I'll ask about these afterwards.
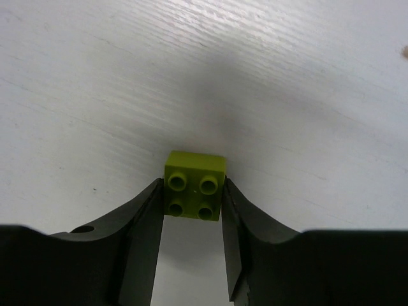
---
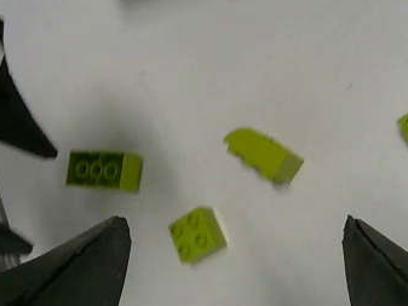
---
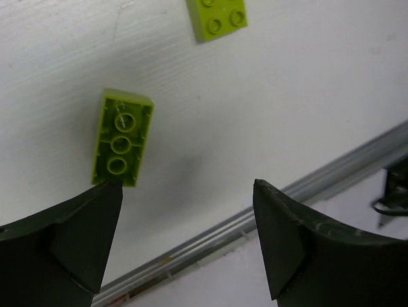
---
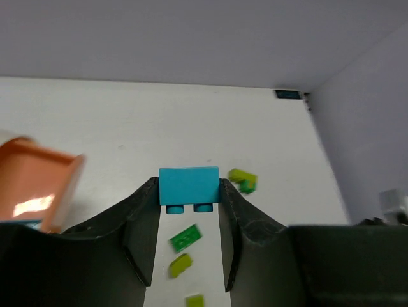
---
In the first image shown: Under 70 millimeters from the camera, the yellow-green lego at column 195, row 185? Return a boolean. false
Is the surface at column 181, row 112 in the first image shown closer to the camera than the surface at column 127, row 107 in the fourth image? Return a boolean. true
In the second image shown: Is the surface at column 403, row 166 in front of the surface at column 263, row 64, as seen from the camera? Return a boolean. true
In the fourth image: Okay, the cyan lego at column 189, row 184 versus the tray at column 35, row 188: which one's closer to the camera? cyan lego
